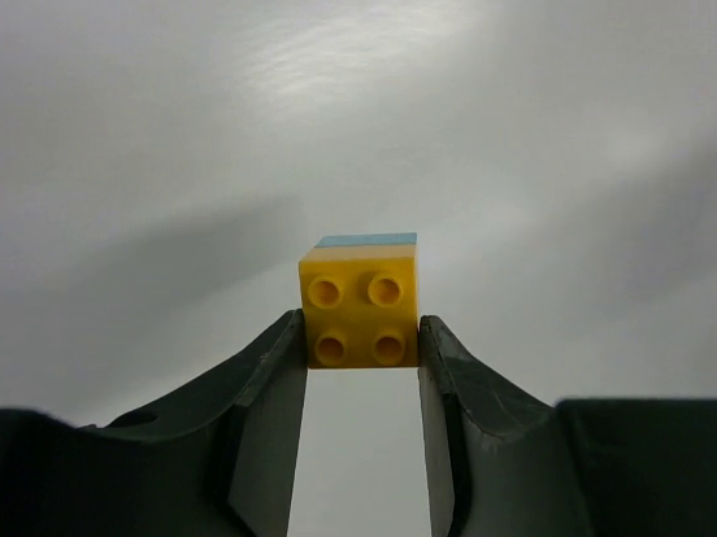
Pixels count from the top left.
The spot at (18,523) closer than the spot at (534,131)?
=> yes
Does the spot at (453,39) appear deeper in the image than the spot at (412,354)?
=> yes
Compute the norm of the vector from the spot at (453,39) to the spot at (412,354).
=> roughly 6.9 inches
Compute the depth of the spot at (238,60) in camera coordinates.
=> roughly 8.7 inches
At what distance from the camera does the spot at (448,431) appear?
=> roughly 3.2 inches
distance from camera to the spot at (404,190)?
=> roughly 10.4 inches
